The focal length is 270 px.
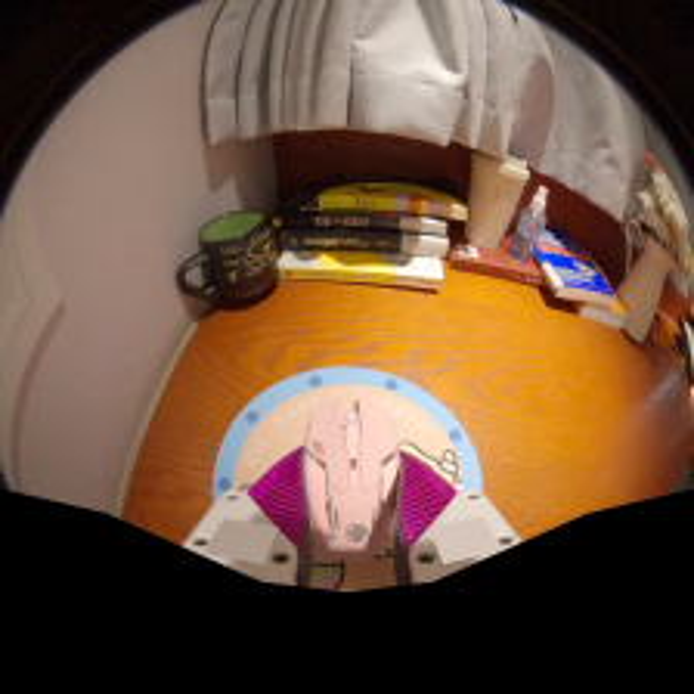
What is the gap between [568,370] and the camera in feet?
0.82

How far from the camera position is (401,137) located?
0.35 meters

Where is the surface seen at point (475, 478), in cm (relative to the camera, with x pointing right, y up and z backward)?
(10.4, -10.8, -18.4)

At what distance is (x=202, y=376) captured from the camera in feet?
0.83

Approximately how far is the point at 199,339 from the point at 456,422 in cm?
28.7

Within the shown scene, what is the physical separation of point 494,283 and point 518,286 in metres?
0.05

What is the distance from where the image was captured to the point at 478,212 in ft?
1.08

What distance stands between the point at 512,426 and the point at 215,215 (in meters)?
0.42

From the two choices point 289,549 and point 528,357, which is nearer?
point 289,549

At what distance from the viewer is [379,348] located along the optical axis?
27.4 cm

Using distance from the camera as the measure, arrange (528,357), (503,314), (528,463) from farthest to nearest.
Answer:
(503,314) → (528,357) → (528,463)

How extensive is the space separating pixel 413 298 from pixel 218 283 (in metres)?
0.23

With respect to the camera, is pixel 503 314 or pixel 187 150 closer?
pixel 187 150

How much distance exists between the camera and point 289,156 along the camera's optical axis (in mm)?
396

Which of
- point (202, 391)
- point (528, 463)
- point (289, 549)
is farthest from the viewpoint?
point (202, 391)

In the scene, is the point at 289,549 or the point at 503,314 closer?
the point at 289,549

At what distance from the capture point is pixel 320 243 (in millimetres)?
339

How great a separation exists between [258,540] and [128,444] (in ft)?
0.73

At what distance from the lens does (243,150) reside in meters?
0.30

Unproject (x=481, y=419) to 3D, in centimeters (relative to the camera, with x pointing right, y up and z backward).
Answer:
(12.3, -6.8, -22.1)

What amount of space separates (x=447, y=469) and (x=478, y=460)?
0.03m

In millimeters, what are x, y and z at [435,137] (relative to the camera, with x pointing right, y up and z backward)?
(80, 190, -182)

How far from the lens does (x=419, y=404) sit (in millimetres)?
230
